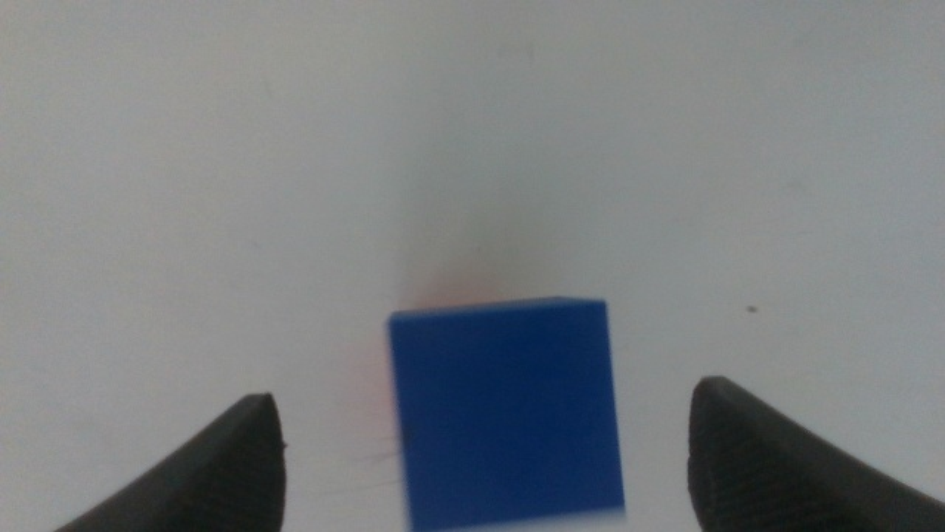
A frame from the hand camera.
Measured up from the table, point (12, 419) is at 0.0 centimetres.
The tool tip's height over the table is 16.1 centimetres.
